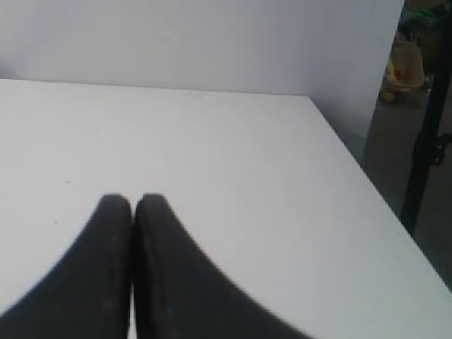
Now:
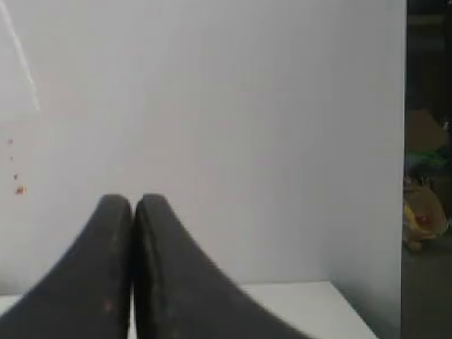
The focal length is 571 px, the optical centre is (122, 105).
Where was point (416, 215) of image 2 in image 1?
[396, 68]
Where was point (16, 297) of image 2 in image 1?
[11, 79]
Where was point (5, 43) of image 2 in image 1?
out of view
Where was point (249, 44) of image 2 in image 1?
out of view
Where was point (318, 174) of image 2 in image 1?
out of view
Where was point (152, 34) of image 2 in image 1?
out of view
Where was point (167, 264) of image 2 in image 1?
on the gripper
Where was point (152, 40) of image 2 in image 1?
out of view
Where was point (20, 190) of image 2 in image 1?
out of view
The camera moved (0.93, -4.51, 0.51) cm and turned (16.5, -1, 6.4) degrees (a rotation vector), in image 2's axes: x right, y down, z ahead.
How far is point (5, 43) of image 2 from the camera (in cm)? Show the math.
In image 1: out of view, so can't triangulate
Depth ≈ 63.0 cm
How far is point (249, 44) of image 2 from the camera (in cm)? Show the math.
In image 1: out of view, so can't triangulate
Depth ≈ 63.2 cm
